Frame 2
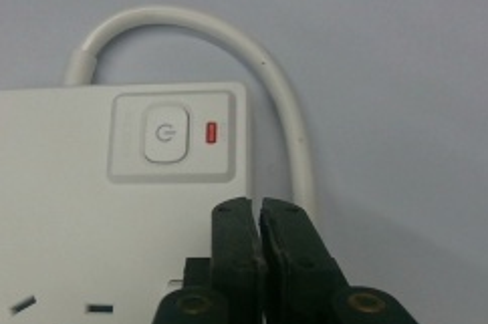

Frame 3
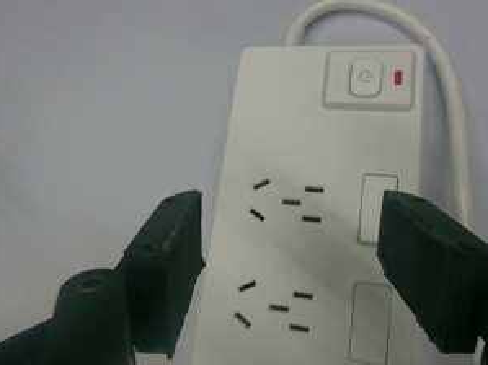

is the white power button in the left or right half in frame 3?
right

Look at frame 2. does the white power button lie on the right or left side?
left

